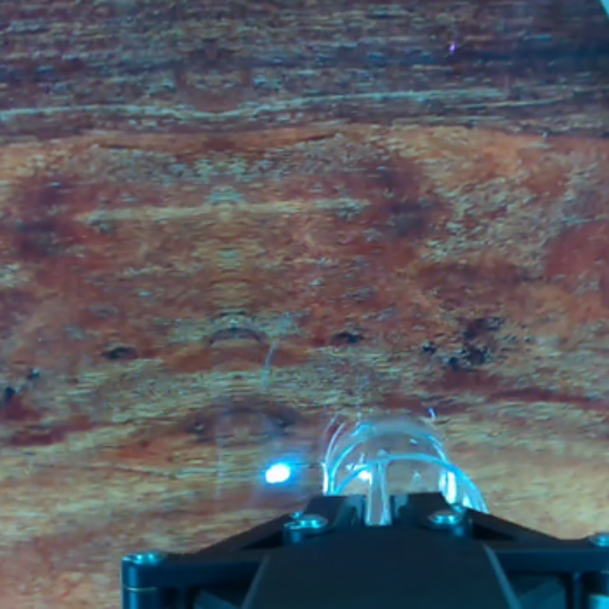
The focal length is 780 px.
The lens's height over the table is 526 mm.
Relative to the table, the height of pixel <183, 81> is 0 mm.
